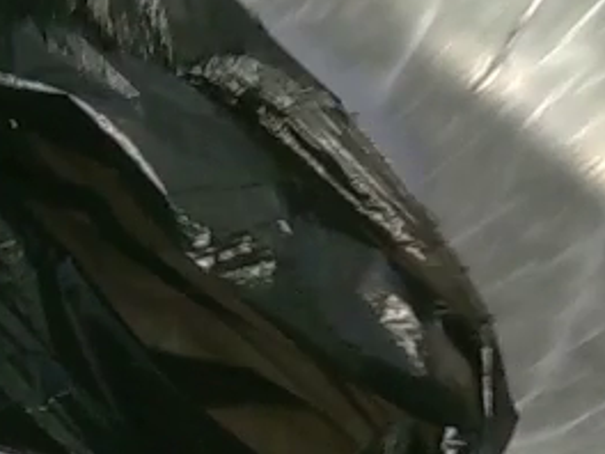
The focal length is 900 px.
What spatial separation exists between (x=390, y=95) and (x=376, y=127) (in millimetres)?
14

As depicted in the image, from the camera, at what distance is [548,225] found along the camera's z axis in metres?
0.336

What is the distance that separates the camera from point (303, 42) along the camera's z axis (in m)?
0.403

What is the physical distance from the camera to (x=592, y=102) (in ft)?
1.093

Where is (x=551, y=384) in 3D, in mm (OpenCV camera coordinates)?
(94, 59, 328)

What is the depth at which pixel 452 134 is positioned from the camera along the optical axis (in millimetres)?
362

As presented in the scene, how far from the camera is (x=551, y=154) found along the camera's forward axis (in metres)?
0.339

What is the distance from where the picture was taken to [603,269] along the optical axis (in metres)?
0.323

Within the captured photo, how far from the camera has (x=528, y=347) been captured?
0.335 metres

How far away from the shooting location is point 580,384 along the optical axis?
322 millimetres

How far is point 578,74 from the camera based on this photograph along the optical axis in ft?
1.106

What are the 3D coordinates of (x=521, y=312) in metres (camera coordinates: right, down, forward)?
(0.084, 0.033, 0.338)

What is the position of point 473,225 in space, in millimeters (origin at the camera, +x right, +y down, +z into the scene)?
(67, -1, 352)
